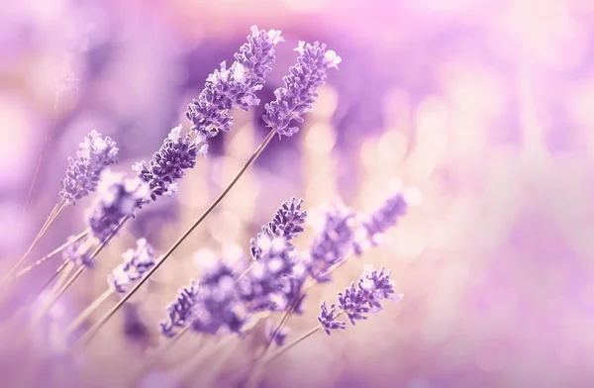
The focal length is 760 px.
how wide would u say the lavender sprig at (234, 84) is
A rough figure will do.
2 cm
Depth estimate for the lavender sprig at (234, 84), please. A rough figure will do.
25 cm
Camera distance of the curved stem at (175, 245)? A rough figure will do.
24 cm
